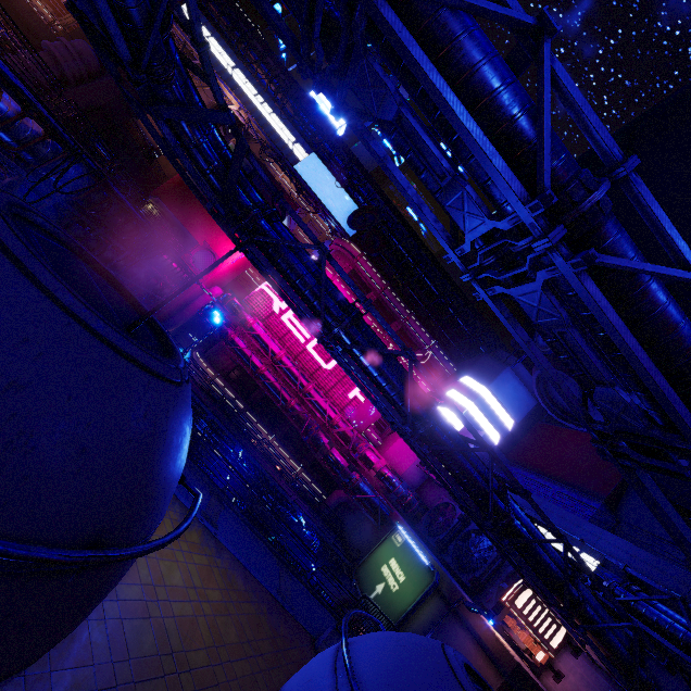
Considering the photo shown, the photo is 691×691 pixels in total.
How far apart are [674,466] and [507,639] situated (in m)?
15.7

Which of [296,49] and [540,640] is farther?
[540,640]

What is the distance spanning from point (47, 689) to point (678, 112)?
200ft

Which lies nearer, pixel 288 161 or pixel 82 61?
pixel 82 61

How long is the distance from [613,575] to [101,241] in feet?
131

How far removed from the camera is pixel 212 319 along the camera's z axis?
12.9m

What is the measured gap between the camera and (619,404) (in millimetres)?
6693

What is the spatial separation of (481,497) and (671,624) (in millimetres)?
10505

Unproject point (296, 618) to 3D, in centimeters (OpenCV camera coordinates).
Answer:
(-209, 1154, 1468)

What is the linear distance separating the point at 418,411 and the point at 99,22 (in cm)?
1386

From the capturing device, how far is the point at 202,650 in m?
9.29

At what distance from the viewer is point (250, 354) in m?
39.1

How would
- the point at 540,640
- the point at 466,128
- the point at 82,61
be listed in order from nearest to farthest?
the point at 466,128, the point at 540,640, the point at 82,61

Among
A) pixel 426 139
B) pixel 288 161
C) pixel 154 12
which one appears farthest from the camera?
pixel 288 161

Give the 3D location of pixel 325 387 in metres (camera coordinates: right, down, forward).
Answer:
(-2.46, 5.08, 42.22)

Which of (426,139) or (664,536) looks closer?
(426,139)

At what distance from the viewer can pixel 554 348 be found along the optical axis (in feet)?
25.2

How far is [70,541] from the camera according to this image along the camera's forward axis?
152 inches

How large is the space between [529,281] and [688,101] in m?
51.9

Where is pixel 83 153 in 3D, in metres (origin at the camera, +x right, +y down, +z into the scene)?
(-9.75, -7.12, 12.90)

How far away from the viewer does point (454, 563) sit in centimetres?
2688

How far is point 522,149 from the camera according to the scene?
18.3ft

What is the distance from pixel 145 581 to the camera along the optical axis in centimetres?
937
